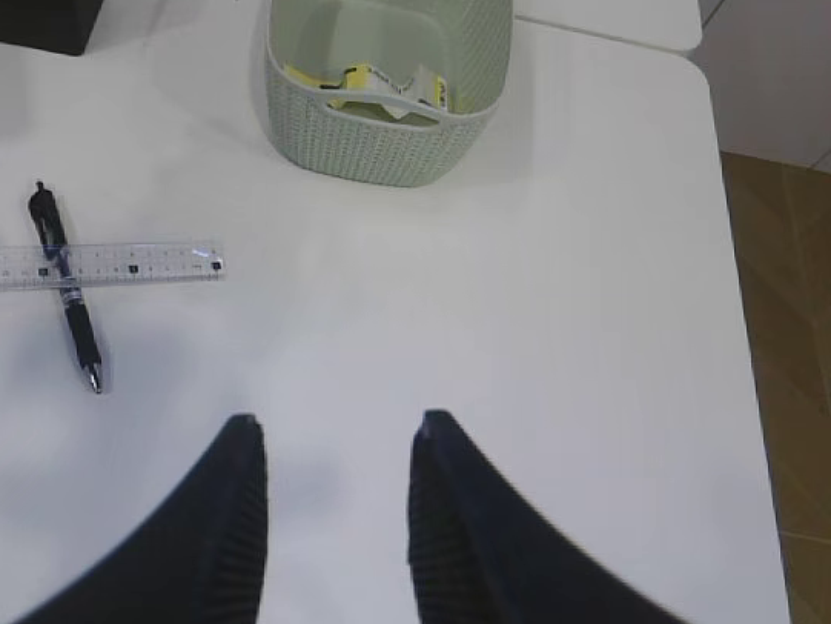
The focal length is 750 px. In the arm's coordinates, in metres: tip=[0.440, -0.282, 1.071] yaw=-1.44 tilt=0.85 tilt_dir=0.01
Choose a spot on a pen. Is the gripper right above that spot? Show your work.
Pen: at (43, 212)
Going straight down, the gripper lands at: (246, 557)
Gap right in the picture ≈ -0.130 m
Gap up in the picture ≈ 0.198 m
Picture right, in the arm's axes = (cos(yaw), sin(yaw)) = (cos(-1.44), sin(-1.44)) = (0.130, -0.991)
Picture up, in the arm's axes = (-sin(yaw), cos(yaw)) = (0.991, 0.130)
Move = gap right · picture right + gap up · picture up = -0.130 · (0.130, -0.991) + 0.198 · (0.991, 0.130) = (0.179, 0.155) m
Target = tip + move = (0.440, -0.282) + (0.179, 0.155) = (0.619, -0.127) m
Length of the move = √(0.179² + 0.155²) = 0.237 m
Lined up (within 0.02 m)? 0.237 ≥ 0.02, so no
